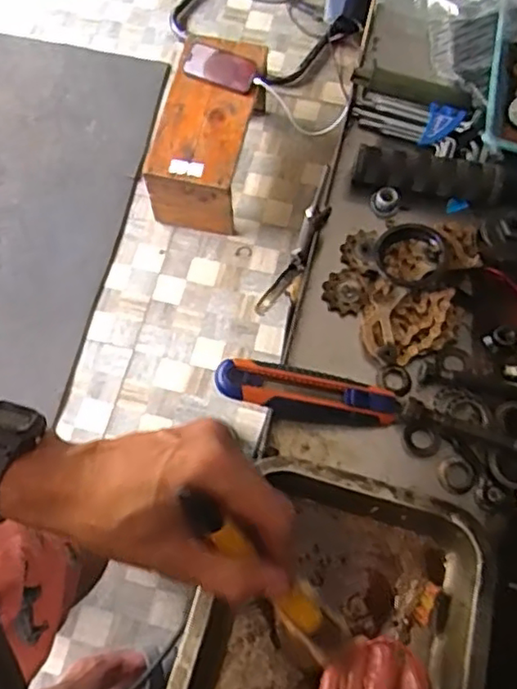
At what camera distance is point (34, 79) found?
178.0cm

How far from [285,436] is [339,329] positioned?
4.25 inches

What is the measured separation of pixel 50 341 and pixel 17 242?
11.63 inches

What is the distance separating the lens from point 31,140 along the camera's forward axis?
1728 mm

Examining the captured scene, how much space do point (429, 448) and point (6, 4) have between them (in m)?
2.010

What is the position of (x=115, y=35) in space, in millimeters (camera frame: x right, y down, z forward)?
(-420, -910, 1892)

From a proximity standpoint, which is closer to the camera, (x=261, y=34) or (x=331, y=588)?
(x=331, y=588)

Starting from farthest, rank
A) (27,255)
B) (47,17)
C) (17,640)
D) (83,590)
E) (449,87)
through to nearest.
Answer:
(47,17)
(27,255)
(83,590)
(449,87)
(17,640)

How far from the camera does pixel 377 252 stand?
0.568m

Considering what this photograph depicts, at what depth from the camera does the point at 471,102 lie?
0.615 metres

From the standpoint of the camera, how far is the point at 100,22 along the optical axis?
1.891m

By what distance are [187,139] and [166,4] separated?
710 millimetres

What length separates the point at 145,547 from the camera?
1.082 feet

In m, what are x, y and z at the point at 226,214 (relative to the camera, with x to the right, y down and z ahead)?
(-0.077, -0.310, 1.542)

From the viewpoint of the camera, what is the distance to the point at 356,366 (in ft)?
1.803

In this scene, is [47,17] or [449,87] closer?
[449,87]

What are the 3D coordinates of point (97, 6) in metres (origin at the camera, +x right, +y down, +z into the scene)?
(-0.482, -1.016, 1.928)

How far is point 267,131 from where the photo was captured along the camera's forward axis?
1735 millimetres

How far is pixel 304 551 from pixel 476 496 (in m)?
0.136

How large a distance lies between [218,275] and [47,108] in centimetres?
70.2

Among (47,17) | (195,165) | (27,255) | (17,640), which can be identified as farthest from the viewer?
(47,17)

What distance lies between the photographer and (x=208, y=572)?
1.095ft

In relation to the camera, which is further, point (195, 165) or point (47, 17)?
point (47, 17)
